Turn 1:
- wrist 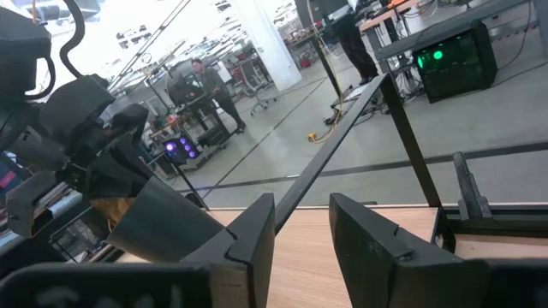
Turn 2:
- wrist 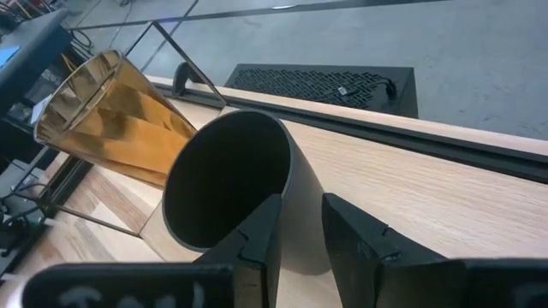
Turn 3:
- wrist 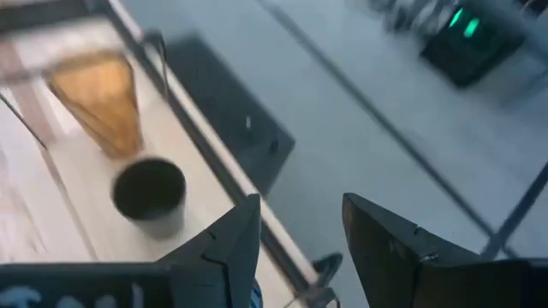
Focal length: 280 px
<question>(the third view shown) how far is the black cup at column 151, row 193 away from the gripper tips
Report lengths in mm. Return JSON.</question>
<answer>{"answer_mm": 325}</answer>
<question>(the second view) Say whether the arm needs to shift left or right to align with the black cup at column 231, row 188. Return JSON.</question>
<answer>{"answer": "left"}</answer>
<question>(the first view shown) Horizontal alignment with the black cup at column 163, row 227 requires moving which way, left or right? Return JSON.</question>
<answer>{"answer": "left"}</answer>
